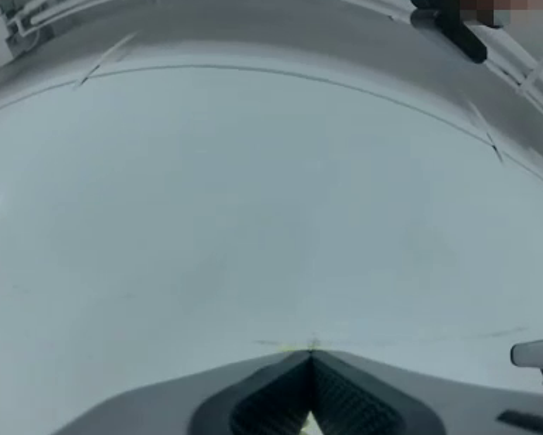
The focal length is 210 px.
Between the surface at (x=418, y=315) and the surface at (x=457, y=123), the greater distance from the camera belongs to the surface at (x=457, y=123).
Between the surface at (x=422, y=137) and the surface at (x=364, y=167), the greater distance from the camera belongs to the surface at (x=422, y=137).
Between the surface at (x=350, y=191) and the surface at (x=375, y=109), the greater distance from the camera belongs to the surface at (x=375, y=109).
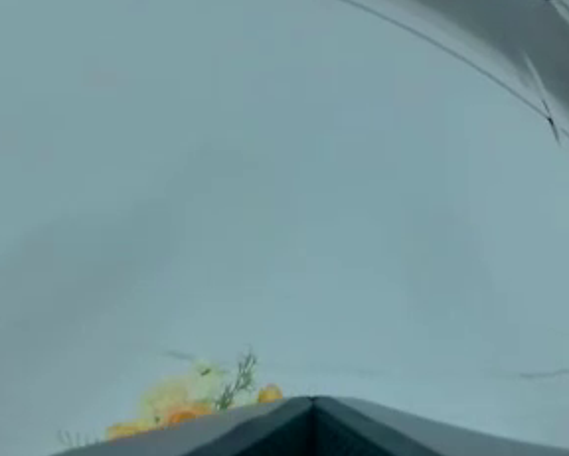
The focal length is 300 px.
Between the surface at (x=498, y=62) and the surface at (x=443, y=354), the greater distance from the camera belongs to the surface at (x=498, y=62).
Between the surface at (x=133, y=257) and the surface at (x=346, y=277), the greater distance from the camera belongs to the surface at (x=346, y=277).
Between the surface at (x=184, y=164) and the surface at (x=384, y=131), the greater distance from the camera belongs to the surface at (x=384, y=131).
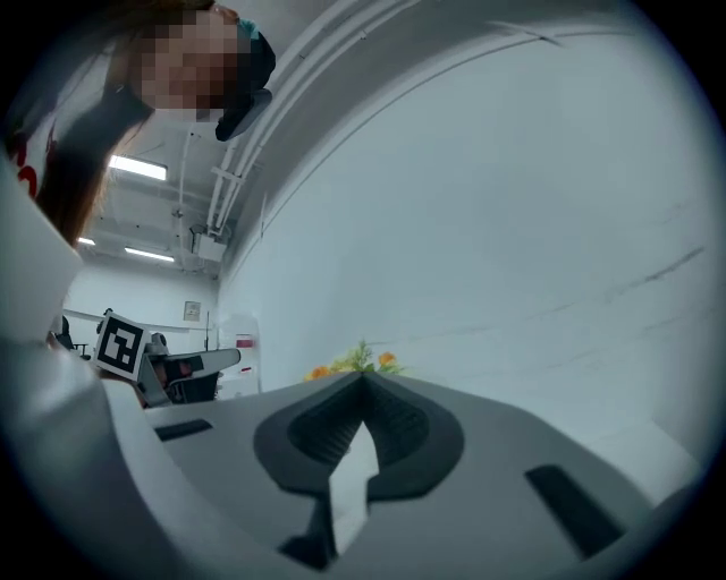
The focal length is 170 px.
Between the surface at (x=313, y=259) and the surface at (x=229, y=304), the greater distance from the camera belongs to the surface at (x=229, y=304).
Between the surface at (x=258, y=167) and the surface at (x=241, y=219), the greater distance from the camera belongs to the surface at (x=241, y=219).
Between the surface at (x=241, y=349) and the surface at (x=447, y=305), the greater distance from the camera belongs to the surface at (x=241, y=349).
